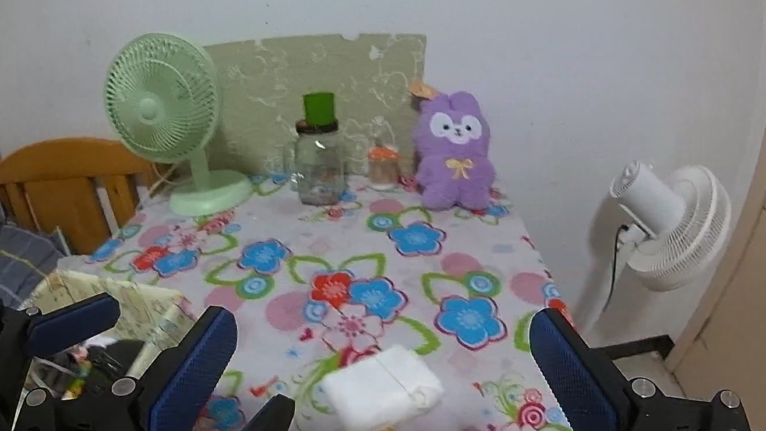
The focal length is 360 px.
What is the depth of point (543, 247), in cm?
80.8
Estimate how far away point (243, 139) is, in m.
0.704
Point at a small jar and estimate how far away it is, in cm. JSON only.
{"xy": [383, 168], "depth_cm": 64.1}
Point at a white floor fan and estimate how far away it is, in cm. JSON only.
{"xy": [670, 229], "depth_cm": 54.1}
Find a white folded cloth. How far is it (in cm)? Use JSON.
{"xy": [381, 385], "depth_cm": 27.4}
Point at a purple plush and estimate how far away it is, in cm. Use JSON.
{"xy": [455, 154], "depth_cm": 58.0}
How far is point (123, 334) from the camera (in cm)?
28.8
